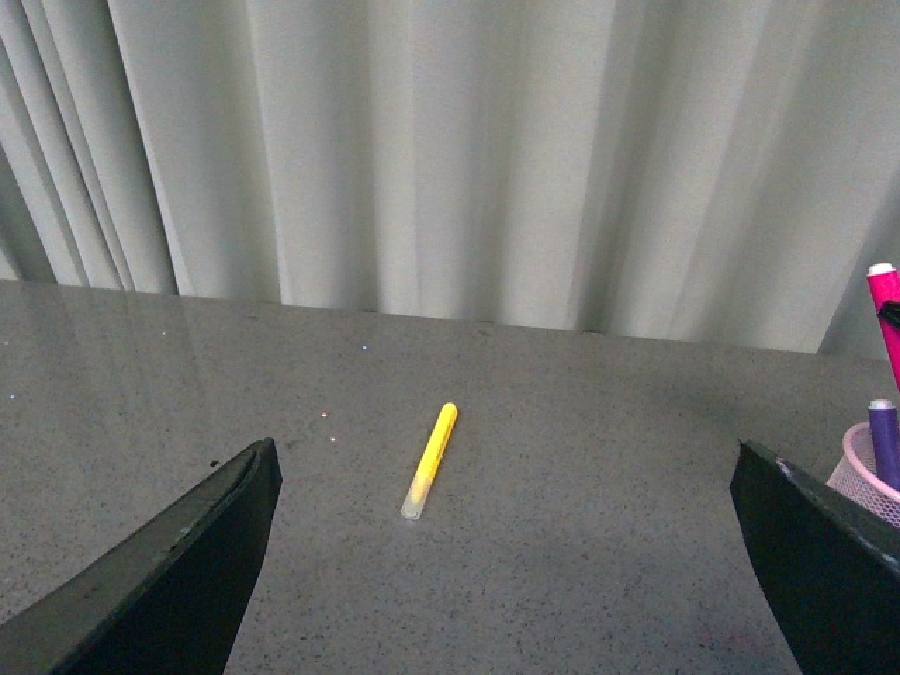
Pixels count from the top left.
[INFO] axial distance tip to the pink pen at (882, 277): 8.5 in
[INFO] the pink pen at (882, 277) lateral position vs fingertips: right by 9.3 in
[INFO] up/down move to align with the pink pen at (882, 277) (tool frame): down by 2.2 in
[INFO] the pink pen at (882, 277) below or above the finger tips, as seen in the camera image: above
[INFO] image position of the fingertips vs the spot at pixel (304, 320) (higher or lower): lower
